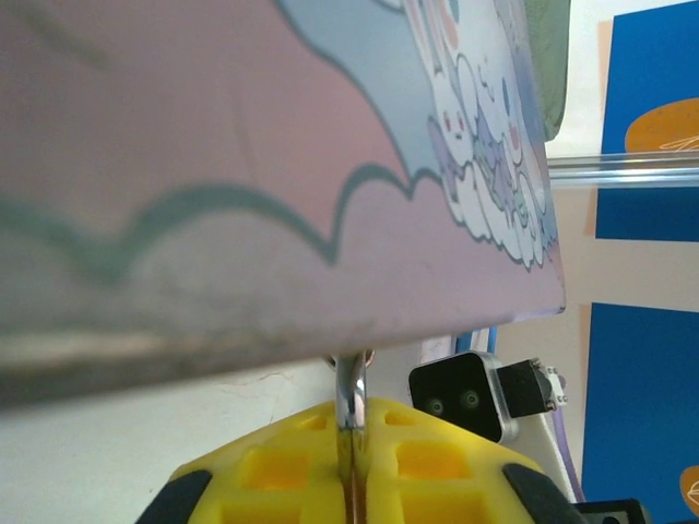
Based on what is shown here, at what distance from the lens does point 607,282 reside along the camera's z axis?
0.652 m

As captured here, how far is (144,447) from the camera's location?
12.4 centimetres

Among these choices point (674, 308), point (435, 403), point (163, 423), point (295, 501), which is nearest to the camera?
point (295, 501)

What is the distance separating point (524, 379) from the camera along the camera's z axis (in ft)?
0.629

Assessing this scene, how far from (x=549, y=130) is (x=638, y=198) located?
0.551 metres

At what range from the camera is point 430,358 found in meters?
0.364

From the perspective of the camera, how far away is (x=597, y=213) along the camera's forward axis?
2.321ft

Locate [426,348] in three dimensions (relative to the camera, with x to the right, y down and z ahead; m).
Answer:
(0.062, 0.071, 0.349)

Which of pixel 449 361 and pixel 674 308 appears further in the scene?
pixel 674 308

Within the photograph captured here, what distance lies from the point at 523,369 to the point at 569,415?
484mm

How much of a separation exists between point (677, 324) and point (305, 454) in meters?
0.700

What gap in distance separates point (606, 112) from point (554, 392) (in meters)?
0.591

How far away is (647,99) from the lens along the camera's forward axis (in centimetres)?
59.8

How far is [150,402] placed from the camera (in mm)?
125

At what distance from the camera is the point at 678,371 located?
56.6 centimetres

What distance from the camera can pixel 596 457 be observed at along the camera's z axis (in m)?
0.556

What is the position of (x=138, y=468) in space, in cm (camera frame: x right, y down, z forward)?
(-6.1, 6.0, 12.3)

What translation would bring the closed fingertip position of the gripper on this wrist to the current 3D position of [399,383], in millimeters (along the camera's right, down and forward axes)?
(33, 51, 207)

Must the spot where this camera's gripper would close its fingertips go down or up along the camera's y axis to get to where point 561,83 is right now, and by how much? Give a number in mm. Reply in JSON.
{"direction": "up", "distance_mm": 151}

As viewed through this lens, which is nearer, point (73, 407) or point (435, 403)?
point (73, 407)

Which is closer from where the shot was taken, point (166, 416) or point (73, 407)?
point (73, 407)

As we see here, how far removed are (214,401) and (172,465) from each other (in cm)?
2.3

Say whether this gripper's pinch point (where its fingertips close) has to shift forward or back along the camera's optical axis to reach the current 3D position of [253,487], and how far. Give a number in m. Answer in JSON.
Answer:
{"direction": "back", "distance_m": 0.033}

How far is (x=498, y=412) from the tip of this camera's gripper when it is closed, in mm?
117

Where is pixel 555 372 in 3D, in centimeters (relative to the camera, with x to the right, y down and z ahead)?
(10.5, 5.7, 21.7)

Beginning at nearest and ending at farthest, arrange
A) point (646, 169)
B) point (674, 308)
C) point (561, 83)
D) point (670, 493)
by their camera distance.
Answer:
point (561, 83) → point (670, 493) → point (674, 308) → point (646, 169)
